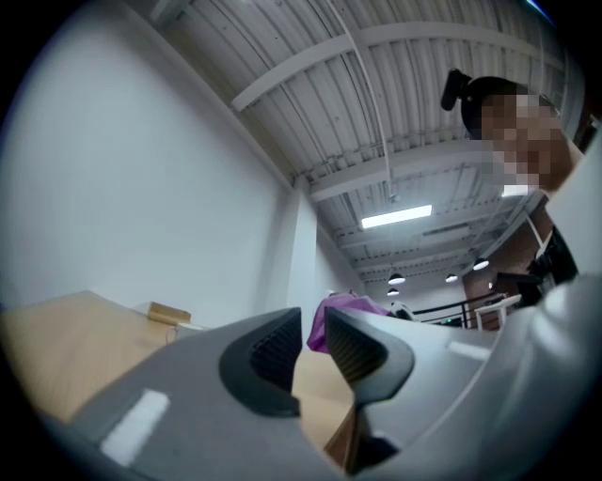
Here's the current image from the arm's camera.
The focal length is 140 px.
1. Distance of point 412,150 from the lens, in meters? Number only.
1.44
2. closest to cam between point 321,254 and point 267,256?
point 267,256
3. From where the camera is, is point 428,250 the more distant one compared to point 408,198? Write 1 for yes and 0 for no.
1
